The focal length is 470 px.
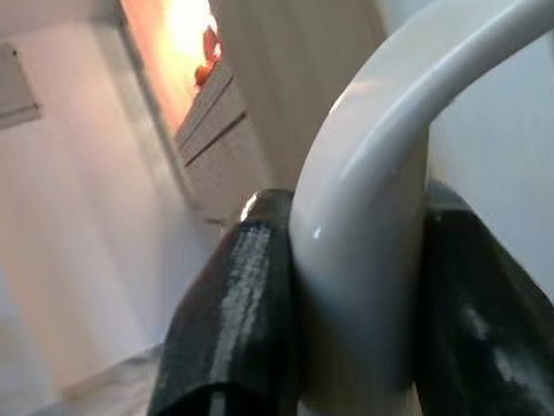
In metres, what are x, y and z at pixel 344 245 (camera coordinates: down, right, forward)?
(0.005, 0.009, 0.062)

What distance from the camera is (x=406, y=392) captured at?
0.075 m

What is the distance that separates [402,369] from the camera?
0.072 metres

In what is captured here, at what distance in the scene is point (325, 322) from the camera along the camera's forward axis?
6.8 cm

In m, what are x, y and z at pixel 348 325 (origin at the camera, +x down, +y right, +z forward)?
(0.017, 0.010, 0.067)

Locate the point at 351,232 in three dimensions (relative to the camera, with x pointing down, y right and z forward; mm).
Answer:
(3, 10, 62)

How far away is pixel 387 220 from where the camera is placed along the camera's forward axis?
6.0cm

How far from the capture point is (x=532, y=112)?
0.913m

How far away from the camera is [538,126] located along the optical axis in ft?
2.991

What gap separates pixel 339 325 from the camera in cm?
6.7

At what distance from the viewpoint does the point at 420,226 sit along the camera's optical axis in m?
0.063

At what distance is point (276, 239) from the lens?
7.3 cm
